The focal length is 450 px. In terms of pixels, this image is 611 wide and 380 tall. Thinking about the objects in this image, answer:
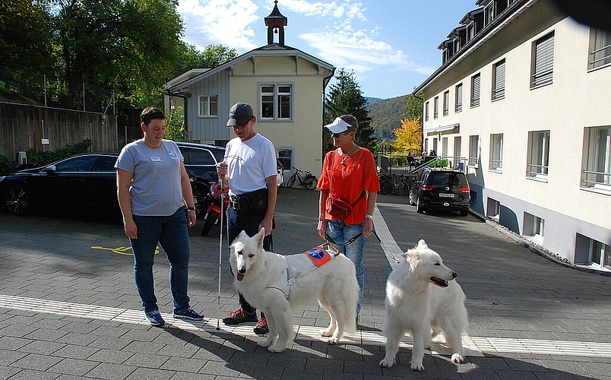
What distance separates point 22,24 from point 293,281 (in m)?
25.7

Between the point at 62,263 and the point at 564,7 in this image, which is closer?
the point at 564,7

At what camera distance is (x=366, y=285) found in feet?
21.6

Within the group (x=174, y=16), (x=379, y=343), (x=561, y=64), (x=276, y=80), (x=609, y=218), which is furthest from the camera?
(x=174, y=16)

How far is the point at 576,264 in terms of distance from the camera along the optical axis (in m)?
11.0

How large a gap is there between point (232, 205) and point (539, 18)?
46.6 ft

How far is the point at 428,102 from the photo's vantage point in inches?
1423

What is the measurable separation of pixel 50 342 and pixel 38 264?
132 inches

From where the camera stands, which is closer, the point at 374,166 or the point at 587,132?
the point at 374,166

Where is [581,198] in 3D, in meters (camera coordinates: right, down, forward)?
(6.94, 0.22, 11.20)

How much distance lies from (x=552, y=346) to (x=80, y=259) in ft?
22.4

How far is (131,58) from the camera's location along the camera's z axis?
103ft

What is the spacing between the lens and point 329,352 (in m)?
4.11

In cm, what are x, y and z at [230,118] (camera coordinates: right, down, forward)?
(-76, -73, 455)

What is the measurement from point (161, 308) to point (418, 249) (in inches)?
121

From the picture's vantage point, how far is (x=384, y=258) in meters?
8.89

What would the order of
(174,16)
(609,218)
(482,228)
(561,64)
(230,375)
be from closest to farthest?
(230,375) < (609,218) < (561,64) < (482,228) < (174,16)

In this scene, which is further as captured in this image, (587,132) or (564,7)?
(587,132)

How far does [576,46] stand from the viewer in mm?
11898

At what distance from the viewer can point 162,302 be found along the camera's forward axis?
17.7 feet

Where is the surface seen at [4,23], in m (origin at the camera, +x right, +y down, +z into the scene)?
(-14.92, -8.28, 22.12)

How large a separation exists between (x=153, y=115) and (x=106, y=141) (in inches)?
825

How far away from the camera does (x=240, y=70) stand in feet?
86.5
